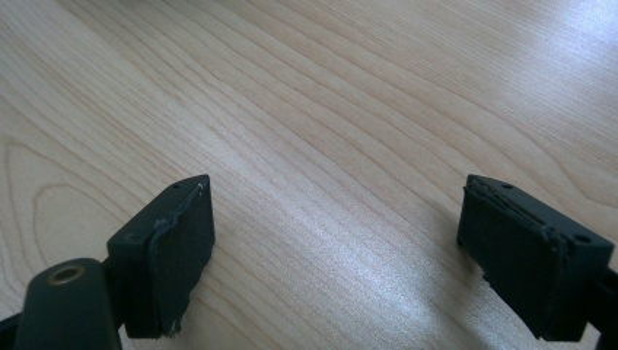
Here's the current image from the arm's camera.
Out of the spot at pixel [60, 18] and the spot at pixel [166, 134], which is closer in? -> spot at pixel [166, 134]
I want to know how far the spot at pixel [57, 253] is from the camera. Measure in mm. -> 101
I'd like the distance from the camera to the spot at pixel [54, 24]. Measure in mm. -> 156
